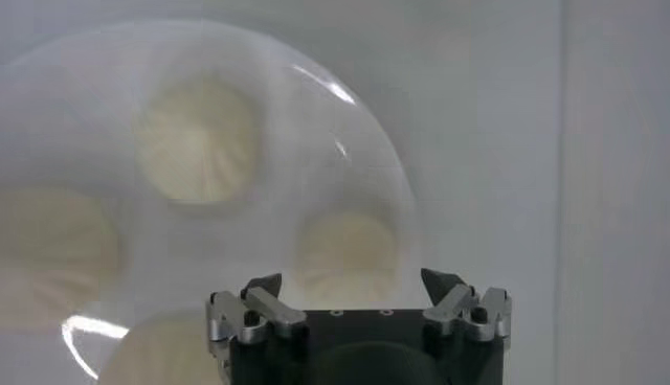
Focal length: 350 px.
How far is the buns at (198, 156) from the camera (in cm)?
24.8
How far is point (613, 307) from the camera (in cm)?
39.1
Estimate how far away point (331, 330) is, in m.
0.15
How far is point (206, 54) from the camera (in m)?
0.24
